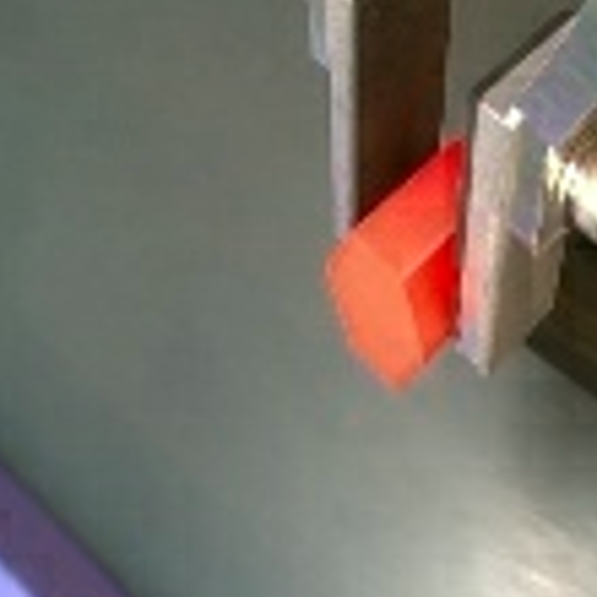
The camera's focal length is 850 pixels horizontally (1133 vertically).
Is the surface at (89, 431) farther from the camera than the surface at (496, 214), or is it the other way around?
(A) the surface at (89, 431)
(B) the surface at (496, 214)
(A) the surface at (89, 431)
Please determine how far apart the surface at (496, 214) and the surface at (89, 431) are.
(A) 5.9 in
(B) 4.1 in
(C) 8.4 in
(C) 8.4 in
Straight-line distance, the surface at (344, 447) to the surface at (377, 360)?
(A) 2.4 in
(B) 4.6 in
(C) 8.8 in
(B) 4.6 in
